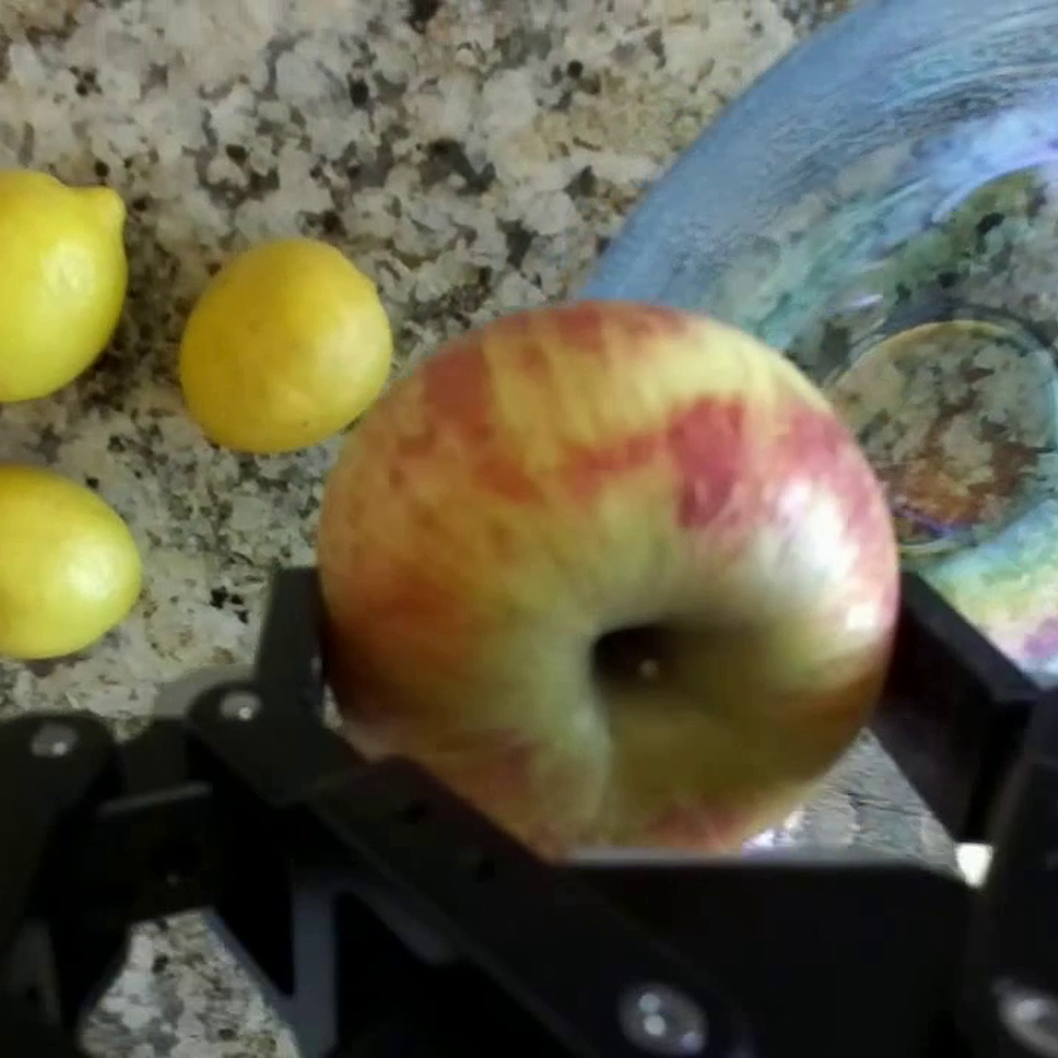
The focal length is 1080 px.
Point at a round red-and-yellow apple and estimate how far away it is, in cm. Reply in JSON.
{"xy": [607, 553], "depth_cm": 13.1}
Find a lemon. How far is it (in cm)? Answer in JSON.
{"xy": [13, 259], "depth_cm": 28.1}
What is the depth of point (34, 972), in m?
0.08
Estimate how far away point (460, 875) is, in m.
0.09
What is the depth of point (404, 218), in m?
0.33
